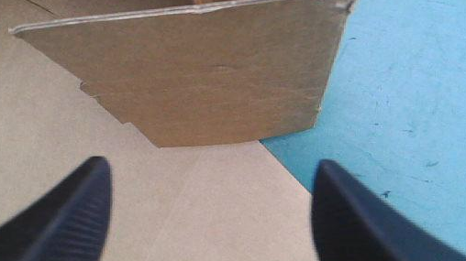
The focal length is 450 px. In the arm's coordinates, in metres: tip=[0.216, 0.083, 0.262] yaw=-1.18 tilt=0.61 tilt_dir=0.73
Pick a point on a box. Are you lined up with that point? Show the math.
Box: at (155, 65)
Spot straight below the gripper: (267, 179)
Error right in the picture ≈ -0.029 m
Error up in the picture ≈ 0.043 m
Picture right, in the arm's axes = (cos(yaw), sin(yaw)) = (cos(-1.18), sin(-1.18)) = (0.381, -0.925)
Picture up, in the arm's axes = (-sin(yaw), cos(yaw)) = (0.925, 0.381)
Move = error right · picture right + error up · picture up = -0.029 · (0.381, -0.925) + 0.043 · (0.925, 0.381) = (0.029, 0.043) m
New position = tip + move = (0.216, 0.083) + (0.029, 0.043) = (0.245, 0.126) m
Distance to move = √(0.029² + 0.043²) = 0.052 m
Lined up (within 0.02 m)? 0.052 ≥ 0.02, so no
